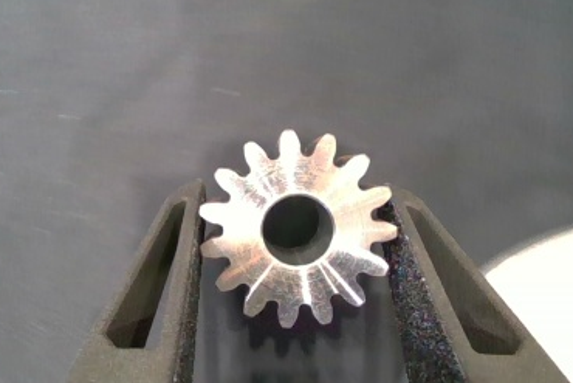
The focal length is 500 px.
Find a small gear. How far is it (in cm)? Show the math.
Location: (305, 247)
Opposite edges: (294, 132), (301, 305)
Apparent size = √((301 − 294)² + (305 − 132)²) = 173 px
True size ≈ 3.9 cm
Depth = focal length × true size ÷ apparent size = 500 × 3.9 ÷ 173 = 11.3 cm
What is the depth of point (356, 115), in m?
0.142
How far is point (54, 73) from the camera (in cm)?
14.0
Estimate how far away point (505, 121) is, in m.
0.143
